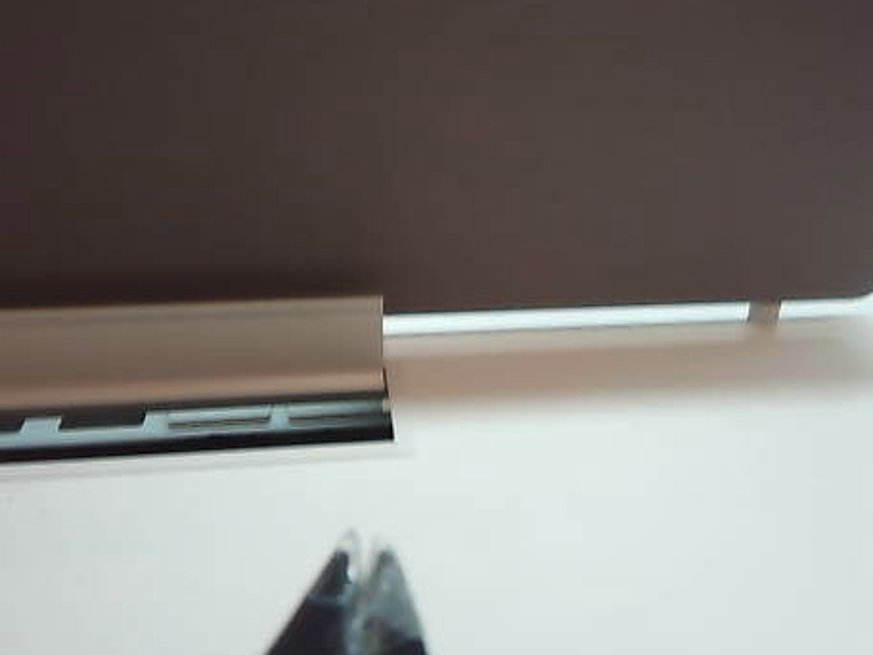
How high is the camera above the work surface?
The camera is at 12.7 inches.

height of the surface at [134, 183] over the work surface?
It's 5.4 inches up.

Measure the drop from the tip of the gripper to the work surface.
The drop is 10.0 inches.

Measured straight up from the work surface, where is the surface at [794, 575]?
It's 0.0 inches up.

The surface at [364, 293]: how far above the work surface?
Its height is 1.8 inches.

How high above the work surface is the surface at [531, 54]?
Its height is 8.8 inches.

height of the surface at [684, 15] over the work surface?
Its height is 9.8 inches.

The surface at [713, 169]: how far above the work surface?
Its height is 5.4 inches.

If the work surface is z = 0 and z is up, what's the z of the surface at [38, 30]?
Its height is 9.4 inches.

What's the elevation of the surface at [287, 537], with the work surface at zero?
It's 0.0 inches up.

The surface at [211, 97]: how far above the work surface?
It's 7.7 inches up.

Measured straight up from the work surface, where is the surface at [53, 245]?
Its height is 3.6 inches.

